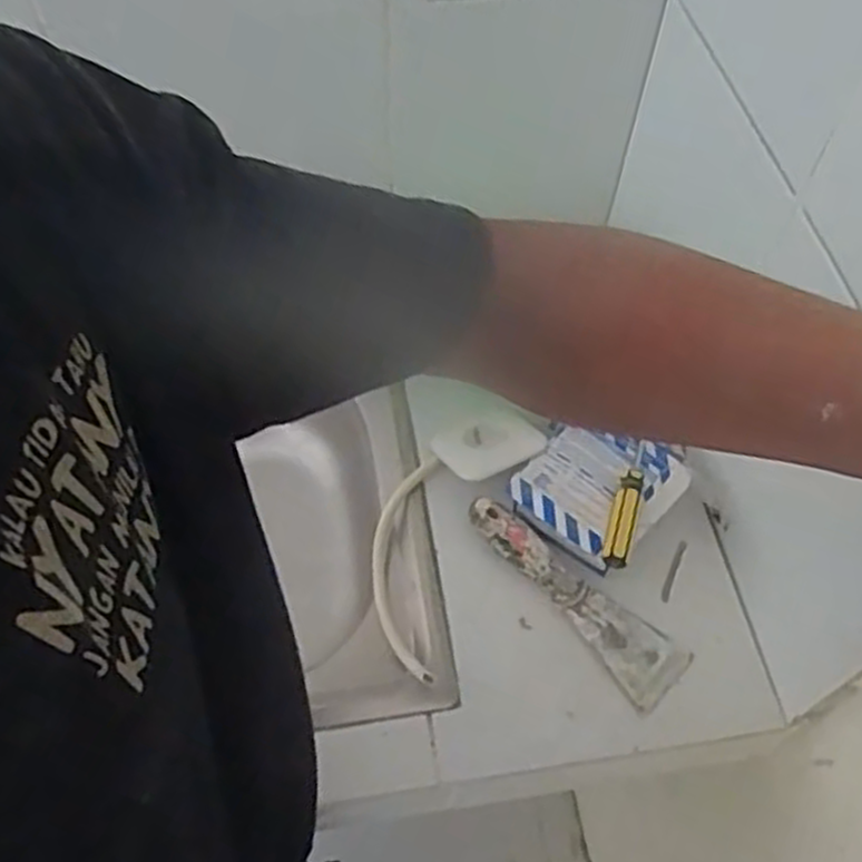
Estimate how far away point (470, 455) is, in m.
0.681
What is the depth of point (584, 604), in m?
0.649
